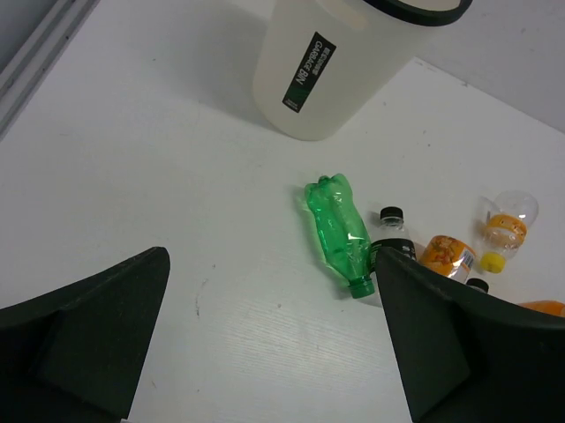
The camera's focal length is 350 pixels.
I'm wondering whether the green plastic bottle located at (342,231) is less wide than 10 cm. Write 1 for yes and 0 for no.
1
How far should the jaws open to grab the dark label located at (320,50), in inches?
The dark label located at (320,50): about 1.0 in.
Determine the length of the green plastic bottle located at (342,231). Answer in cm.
Approximately 16.0 cm.
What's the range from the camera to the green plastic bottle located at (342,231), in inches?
The camera is 17.1 in from the green plastic bottle located at (342,231).
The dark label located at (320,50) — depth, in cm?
It's roughly 35.2 cm from the lens.
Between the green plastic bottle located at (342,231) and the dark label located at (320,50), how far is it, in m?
Just about 0.209 m.
